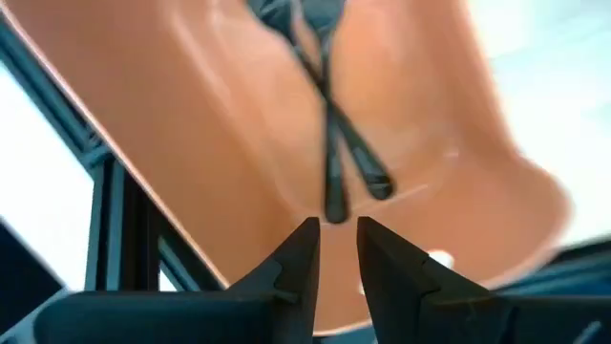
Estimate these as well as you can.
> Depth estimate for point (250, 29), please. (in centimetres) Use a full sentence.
The estimated depth of point (250, 29) from the camera is 17 cm.
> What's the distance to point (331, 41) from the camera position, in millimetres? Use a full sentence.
Point (331, 41) has a depth from the camera of 170 mm.
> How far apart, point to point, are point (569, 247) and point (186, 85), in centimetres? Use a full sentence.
The estimated distance from point (186, 85) to point (569, 247) is 27 cm.
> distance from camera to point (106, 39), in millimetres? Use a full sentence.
Seen from the camera, point (106, 39) lies at a depth of 133 mm.
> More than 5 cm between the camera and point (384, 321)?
yes
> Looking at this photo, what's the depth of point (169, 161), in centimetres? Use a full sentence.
Point (169, 161) appears at a camera distance of 15 cm.
